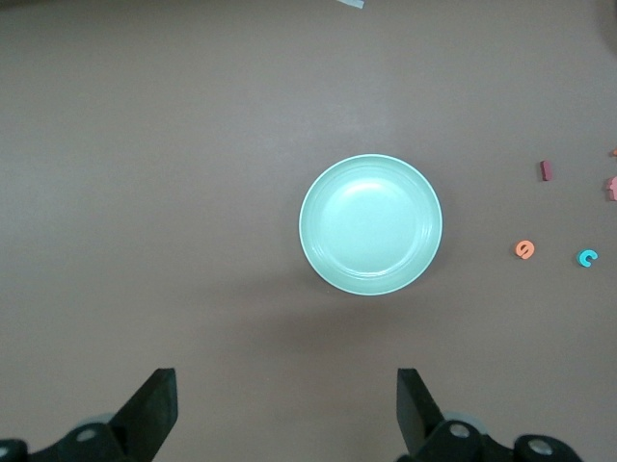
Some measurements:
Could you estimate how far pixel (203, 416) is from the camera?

roughly 59 centimeters

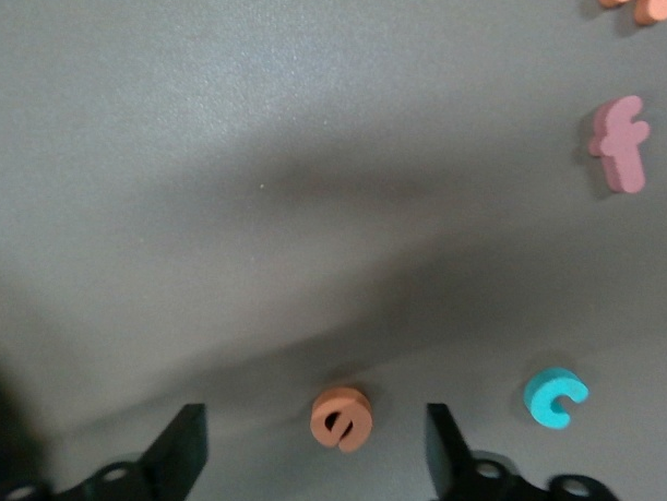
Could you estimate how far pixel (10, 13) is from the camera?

roughly 14 centimeters

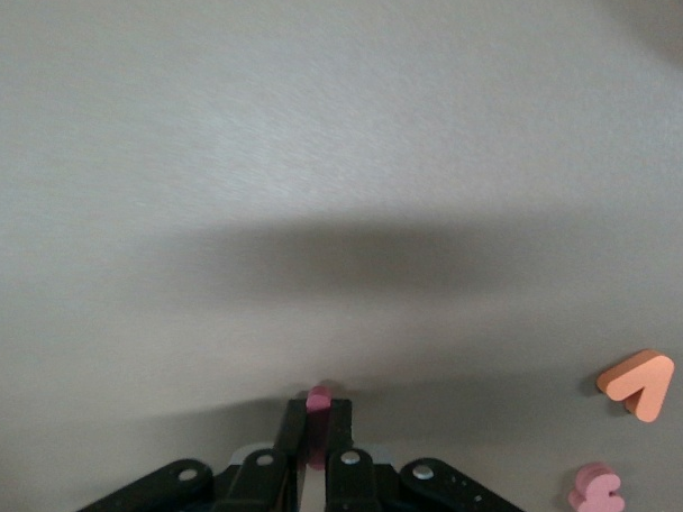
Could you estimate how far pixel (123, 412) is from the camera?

roughly 17 centimeters

